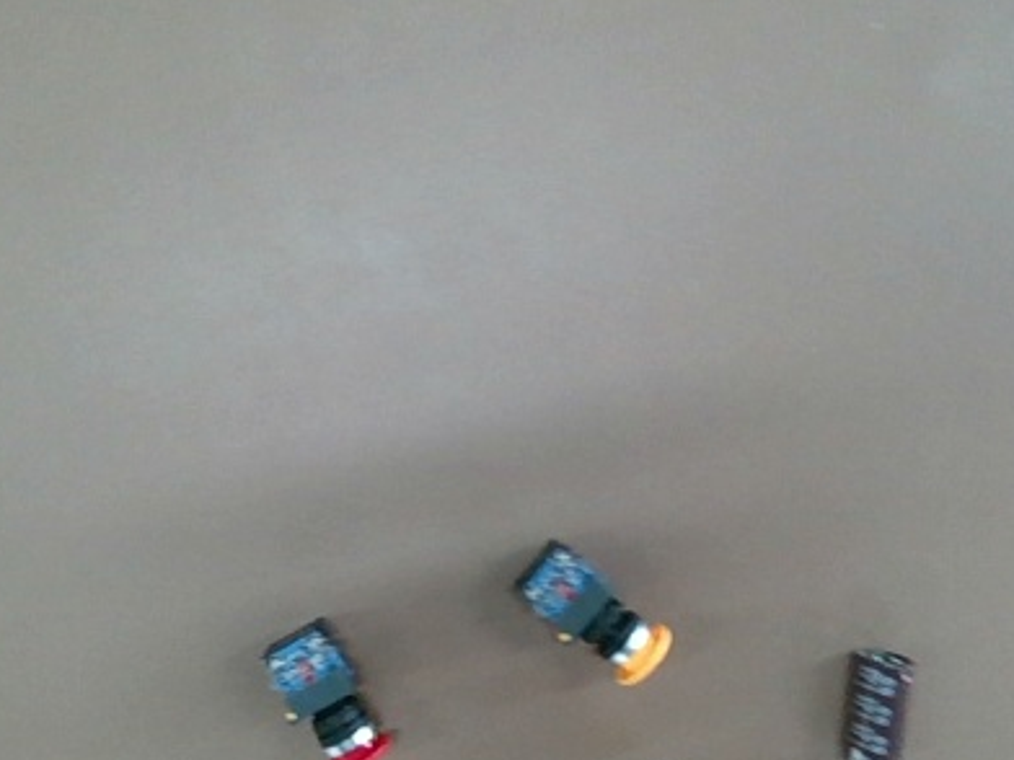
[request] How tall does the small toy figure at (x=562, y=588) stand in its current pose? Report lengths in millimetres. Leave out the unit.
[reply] 29
